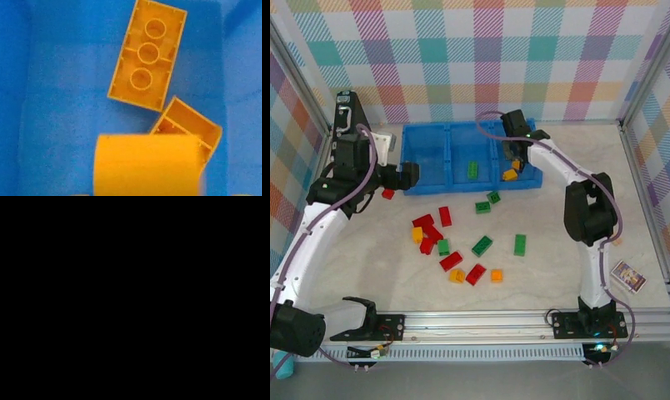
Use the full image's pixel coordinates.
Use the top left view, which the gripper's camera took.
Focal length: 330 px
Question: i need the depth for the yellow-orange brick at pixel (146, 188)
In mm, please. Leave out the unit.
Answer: 85

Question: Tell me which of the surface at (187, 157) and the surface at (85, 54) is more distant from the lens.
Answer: surface at (85, 54)

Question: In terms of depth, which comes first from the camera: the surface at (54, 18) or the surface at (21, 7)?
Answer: surface at (21, 7)

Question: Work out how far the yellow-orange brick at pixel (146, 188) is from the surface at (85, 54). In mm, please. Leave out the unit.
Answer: 141

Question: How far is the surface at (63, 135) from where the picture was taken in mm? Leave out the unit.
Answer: 201

